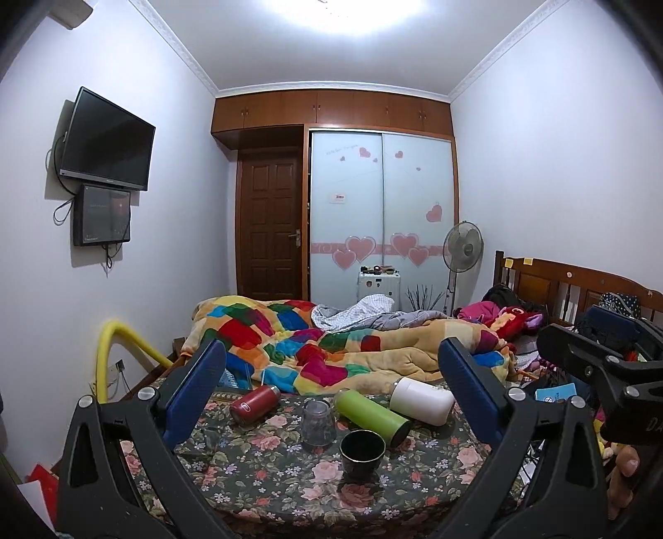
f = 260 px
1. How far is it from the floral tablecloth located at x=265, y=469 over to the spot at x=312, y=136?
About 100.8 inches.
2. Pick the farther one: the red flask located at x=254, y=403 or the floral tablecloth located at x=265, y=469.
The red flask.
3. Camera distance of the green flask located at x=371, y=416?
About 17.4 inches.
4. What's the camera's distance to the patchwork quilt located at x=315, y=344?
About 40.2 inches.
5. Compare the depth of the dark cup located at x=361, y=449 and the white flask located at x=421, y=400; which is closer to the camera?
The dark cup.
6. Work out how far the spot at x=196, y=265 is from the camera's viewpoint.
About 85.6 inches.
